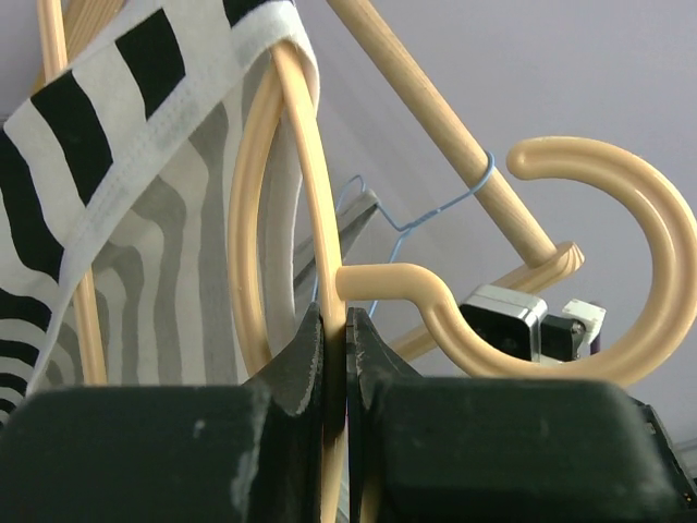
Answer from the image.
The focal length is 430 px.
Give an estimate of the distance between the surface at [628, 376] and the surface at [643, 27]. Reply in plain English.
Answer: Measured point to point, the surface at [628, 376] and the surface at [643, 27] are 48.4 cm apart.
Need depth of the surface at [488, 156] from the camera. Reply in plain English.
Answer: The estimated depth of the surface at [488, 156] from the camera is 36.3 cm.
Give the 3D distance separating the surface at [613, 67] and the surface at [488, 156]. Reply in plain English.
Answer: A string stretched from the surface at [613, 67] to the surface at [488, 156] would measure 23.8 cm.
quick q: the surface at [410, 157] under 100 cm from the cam? Write 1 for yes and 0 for no.
Answer: 1
So which is further, the surface at [643, 27] or the surface at [628, 376]? Reply in plain English.
Answer: Checking the surface at [643, 27] against the surface at [628, 376], the farther from the camera turns out to be the surface at [643, 27].
From the camera, how far is the surface at [510, 124]? Reply in plain English.
Answer: The surface at [510, 124] appears at a camera distance of 52.0 cm.
